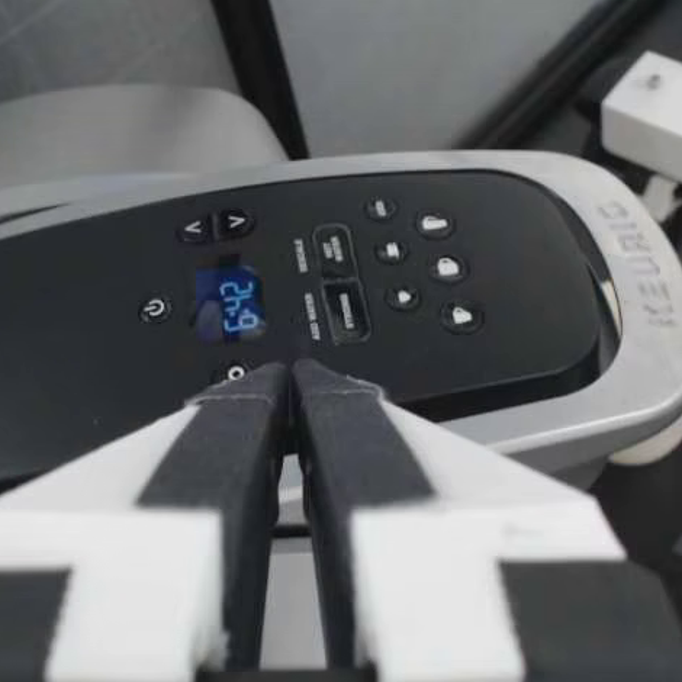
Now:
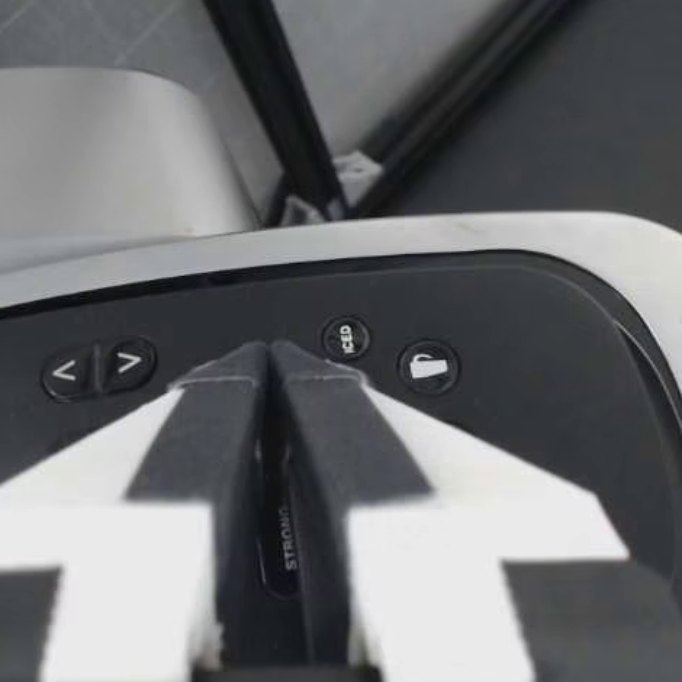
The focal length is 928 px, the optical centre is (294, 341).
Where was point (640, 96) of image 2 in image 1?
hidden
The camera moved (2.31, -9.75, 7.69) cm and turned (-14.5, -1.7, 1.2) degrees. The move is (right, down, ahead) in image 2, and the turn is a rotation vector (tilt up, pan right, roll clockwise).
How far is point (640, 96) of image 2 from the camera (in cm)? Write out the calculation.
In image 1: hidden, so can't triangulate
Estimated depth ≈ 45.2 cm
